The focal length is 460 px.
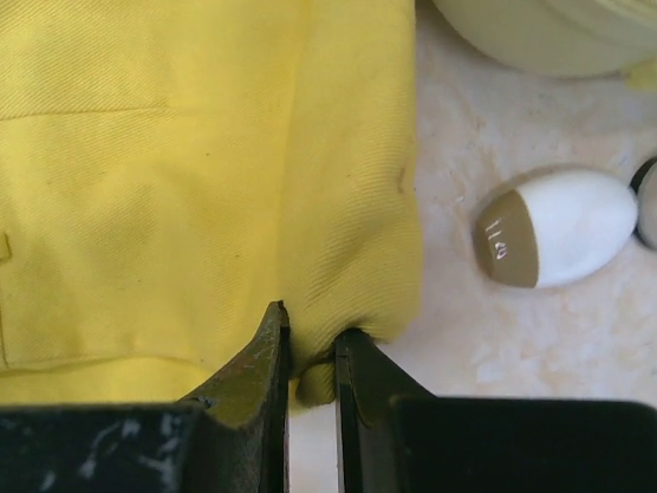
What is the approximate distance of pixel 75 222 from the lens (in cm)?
19.4

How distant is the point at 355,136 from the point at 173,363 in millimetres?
131

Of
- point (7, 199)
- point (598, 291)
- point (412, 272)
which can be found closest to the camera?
point (412, 272)

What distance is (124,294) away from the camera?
200mm

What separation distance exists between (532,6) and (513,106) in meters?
0.108

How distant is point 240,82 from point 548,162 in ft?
0.586

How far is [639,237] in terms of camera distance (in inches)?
11.09

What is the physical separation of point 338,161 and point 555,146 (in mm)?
181

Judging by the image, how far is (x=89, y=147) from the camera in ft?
0.649

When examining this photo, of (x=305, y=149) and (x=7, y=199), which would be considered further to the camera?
(x=7, y=199)

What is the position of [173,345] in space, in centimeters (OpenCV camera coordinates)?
(-6.8, 4.4, 20.3)

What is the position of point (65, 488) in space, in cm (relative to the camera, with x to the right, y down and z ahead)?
(-1.7, 1.6, 3.0)

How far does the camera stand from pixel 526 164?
264 millimetres

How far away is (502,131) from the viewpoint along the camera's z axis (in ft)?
0.851

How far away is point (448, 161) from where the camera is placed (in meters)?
0.255

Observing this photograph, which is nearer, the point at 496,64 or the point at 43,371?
the point at 43,371

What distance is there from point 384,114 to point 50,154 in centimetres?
14.5

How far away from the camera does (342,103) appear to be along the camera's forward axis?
0.486ft

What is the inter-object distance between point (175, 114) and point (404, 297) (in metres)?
0.136

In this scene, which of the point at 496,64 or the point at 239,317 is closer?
the point at 239,317

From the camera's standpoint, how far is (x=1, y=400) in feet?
0.655

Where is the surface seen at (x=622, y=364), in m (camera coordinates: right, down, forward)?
(0.187, 0.075, 0.289)

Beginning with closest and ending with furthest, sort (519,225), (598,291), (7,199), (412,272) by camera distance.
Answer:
1. (412,272)
2. (7,199)
3. (519,225)
4. (598,291)
